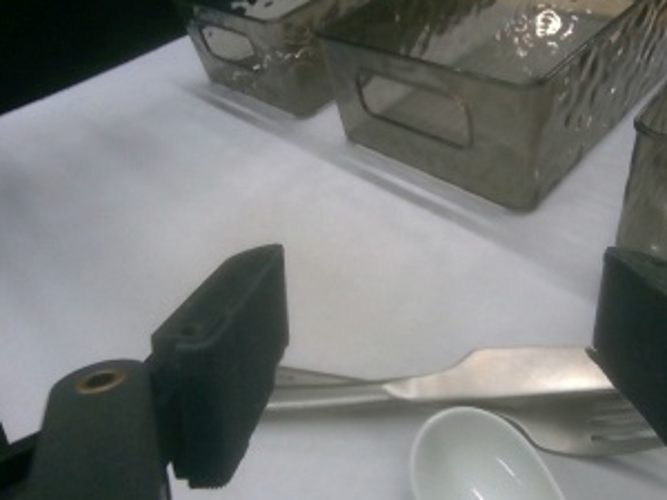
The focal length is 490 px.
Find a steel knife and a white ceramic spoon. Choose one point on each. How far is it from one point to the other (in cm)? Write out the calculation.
Steel knife: at (483, 378), depth ≈ 18.4 cm
White ceramic spoon: at (476, 465), depth ≈ 16.5 cm
Gap across the image ≈ 2.5 cm
Depth gap = 18.4 - 16.5 = 1.9 cm
Straight-line distance = √(gap across the image² + depth gap²) = √(2.5² + 1.9²) = 3.1 cm
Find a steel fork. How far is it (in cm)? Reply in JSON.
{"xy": [581, 427], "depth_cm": 17.6}
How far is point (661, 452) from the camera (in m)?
0.17
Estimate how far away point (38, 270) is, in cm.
29.5
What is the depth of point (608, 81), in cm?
26.6
